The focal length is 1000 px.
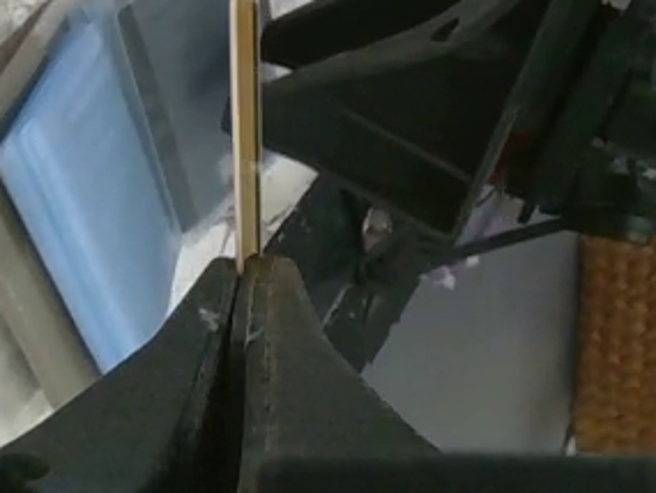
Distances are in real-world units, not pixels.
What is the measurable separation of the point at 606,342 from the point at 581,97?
0.699m

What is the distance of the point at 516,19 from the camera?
0.251 m

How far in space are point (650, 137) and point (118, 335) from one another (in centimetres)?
15.9

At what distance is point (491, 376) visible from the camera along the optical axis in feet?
2.407

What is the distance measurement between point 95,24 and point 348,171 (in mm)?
85

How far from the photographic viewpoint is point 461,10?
0.262 metres

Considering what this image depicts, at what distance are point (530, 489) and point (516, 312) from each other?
74.1cm

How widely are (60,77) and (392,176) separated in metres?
0.100

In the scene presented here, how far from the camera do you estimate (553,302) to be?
2.796 feet

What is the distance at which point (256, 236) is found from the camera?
5.66 inches

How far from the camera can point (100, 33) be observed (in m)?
0.272

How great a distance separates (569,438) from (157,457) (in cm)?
96.2

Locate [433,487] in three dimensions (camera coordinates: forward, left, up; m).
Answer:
(0.034, -0.003, -0.008)

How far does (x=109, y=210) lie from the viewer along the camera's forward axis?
0.275 meters

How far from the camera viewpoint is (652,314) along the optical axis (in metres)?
0.900

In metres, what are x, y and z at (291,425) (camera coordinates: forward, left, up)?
(0.085, 0.003, -0.015)

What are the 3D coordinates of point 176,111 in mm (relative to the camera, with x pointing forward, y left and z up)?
(310, 48, 43)

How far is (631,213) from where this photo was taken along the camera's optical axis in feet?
0.968
